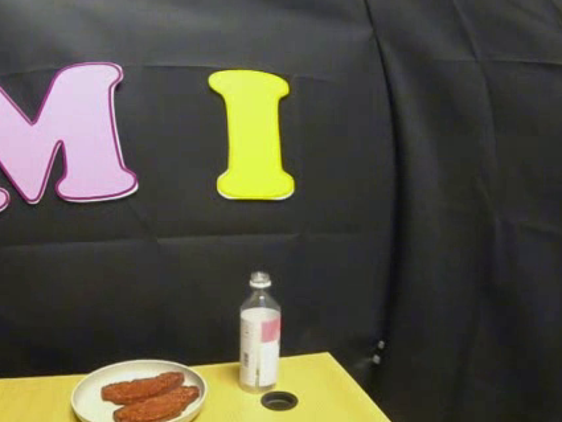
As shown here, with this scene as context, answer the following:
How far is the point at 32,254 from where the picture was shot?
677 millimetres

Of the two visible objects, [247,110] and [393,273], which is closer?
[247,110]

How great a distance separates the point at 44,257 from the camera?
0.69 meters

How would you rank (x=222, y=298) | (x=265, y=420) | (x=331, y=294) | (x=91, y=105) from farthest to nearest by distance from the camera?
(x=331, y=294), (x=222, y=298), (x=91, y=105), (x=265, y=420)

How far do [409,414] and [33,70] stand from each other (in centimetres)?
116.1

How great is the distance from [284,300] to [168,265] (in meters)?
0.27

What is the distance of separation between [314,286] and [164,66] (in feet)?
1.94

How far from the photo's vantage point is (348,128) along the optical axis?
957 millimetres

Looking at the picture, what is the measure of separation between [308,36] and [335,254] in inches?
22.22

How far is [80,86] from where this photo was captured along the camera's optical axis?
719 millimetres

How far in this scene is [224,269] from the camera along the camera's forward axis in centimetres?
83.0

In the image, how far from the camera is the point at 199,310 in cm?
80.9

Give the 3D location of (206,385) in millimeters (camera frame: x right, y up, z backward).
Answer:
(-98, -286, -563)

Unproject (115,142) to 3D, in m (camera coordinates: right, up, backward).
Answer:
(-0.291, 0.154, -0.745)

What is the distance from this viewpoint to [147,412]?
1.623 feet

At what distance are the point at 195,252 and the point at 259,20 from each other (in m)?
0.61

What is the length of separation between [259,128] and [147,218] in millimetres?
312

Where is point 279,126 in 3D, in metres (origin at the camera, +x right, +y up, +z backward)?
(0.009, 0.199, -0.884)

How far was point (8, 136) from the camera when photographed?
661mm

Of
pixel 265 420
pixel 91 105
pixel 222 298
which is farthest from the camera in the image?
pixel 222 298

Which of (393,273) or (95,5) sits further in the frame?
(393,273)

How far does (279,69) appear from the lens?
0.89m

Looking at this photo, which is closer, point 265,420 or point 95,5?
point 265,420
